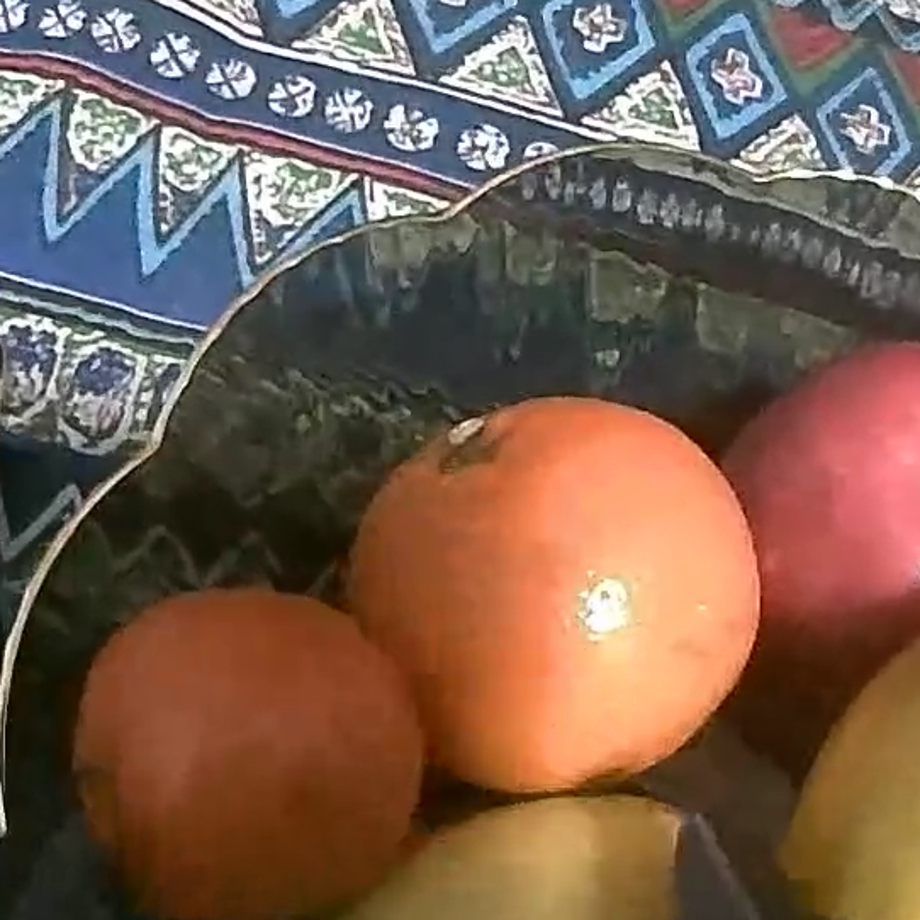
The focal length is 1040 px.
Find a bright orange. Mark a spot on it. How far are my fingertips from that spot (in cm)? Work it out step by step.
Where the fingertips would meet: pixel (374, 817), depth: about 13.1 cm
Bright orange: pixel (555, 591), depth: about 13.9 cm
Ahead = object depth - fingertip depth = 13.9 - 13.1 = 0.8 cm
Right of the fingertips: about 2.4 cm
Down from the fingertips: about -2.9 cm
Straight-line distance = sqrt(ahead^2 + right^2 + down^2) = sqrt(0.8^2 + 2.4^2 + (-2.9)^2) = 3.8 cm
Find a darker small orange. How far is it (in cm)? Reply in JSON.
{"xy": [250, 752], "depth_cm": 12.1}
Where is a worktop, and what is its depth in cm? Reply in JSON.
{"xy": [80, 82], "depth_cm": 20.7}
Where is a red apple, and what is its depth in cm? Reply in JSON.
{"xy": [895, 472], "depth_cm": 14.7}
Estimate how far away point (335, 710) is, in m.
0.128
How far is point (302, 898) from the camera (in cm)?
12.7
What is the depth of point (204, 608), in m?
0.130
